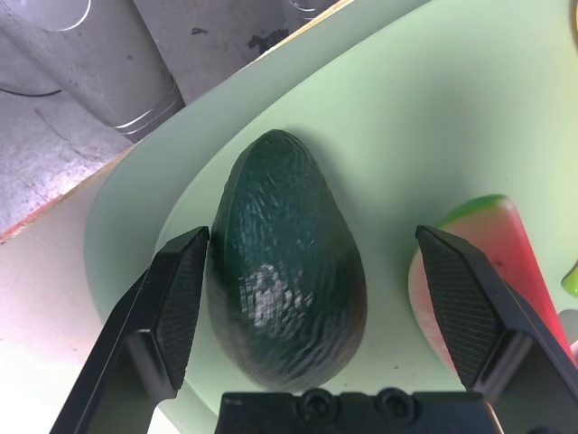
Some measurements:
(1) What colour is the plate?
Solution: The plate is pale green.
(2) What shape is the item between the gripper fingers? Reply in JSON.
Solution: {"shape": "pear-shaped"}
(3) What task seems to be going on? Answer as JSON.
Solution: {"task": "picking up or placing an avocado on a plate"}
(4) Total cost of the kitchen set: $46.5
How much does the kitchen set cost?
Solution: $46.5
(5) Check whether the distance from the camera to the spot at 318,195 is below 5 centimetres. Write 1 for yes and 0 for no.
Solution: 0
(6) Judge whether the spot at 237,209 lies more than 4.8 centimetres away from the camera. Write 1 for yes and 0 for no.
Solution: 1
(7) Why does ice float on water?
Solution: Ice floats because it is less dense than liquid water.
